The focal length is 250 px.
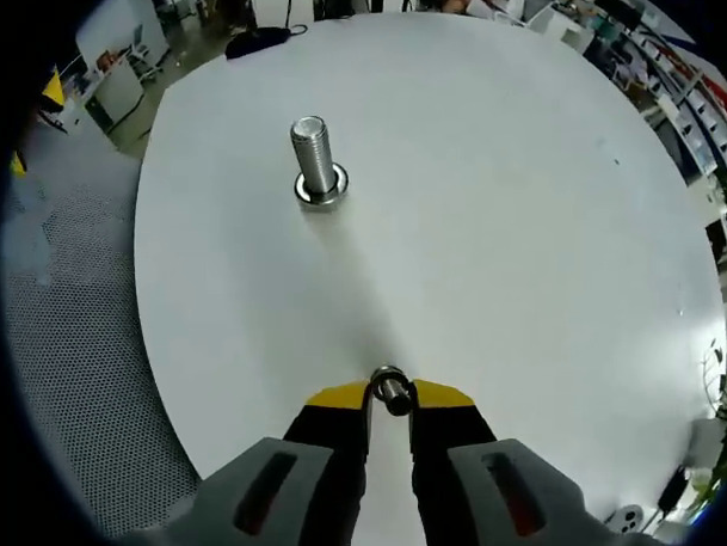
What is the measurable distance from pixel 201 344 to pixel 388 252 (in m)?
0.148

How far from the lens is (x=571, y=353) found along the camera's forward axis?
140 millimetres

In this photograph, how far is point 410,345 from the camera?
0.483 ft

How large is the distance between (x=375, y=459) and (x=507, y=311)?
13.2cm

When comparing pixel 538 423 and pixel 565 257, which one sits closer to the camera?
pixel 538 423

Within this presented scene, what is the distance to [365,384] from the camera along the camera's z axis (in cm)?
10.5

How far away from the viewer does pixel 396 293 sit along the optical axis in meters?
0.156

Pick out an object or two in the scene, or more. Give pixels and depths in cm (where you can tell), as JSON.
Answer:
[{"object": "small metal washer", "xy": [390, 388]}, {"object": "silver threaded stud", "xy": [318, 164], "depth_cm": 13.1}, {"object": "white table", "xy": [516, 224], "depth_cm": 16.9}]

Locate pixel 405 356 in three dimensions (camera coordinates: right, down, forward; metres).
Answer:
(0.025, 0.051, 0.146)

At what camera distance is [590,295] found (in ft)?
0.498

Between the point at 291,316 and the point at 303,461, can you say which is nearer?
the point at 303,461

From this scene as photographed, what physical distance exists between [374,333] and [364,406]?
0.067 metres

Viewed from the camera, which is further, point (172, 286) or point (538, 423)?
point (172, 286)

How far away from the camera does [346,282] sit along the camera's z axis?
0.158 m

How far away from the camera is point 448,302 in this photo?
15.4 cm

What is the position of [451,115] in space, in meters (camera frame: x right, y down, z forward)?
(0.084, -0.154, 0.201)

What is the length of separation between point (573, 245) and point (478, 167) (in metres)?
0.111

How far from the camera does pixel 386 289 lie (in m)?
0.157
